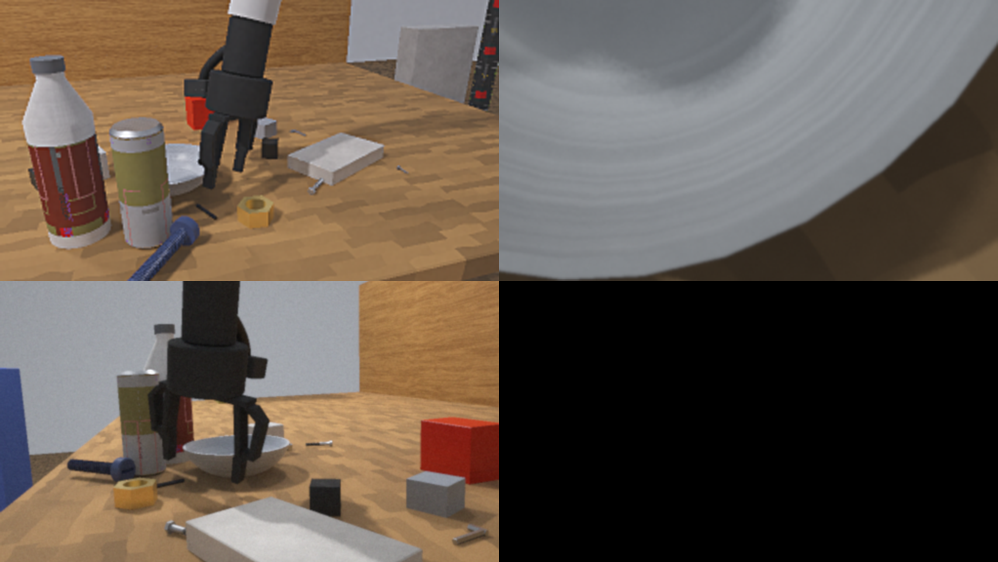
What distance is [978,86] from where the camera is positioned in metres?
0.12

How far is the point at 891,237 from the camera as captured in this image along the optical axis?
0.396 feet

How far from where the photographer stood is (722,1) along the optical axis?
0.12 m

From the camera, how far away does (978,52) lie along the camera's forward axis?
8.2 centimetres

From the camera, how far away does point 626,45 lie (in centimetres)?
11.9

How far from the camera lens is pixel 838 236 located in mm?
122
